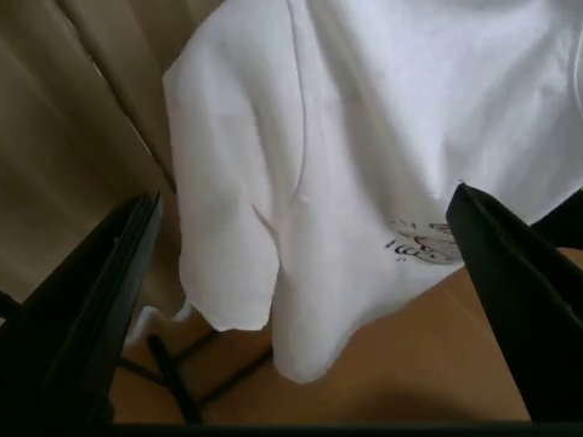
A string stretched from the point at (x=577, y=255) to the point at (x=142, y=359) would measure one hundred forty-eight centimetres.
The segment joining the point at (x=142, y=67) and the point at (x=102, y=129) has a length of fifteen centimetres.
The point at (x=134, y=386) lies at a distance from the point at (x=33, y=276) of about fifty-four centimetres.
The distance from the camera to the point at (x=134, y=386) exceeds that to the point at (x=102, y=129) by forty-seven centimetres.
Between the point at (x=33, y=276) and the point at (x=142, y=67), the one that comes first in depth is the point at (x=142, y=67).
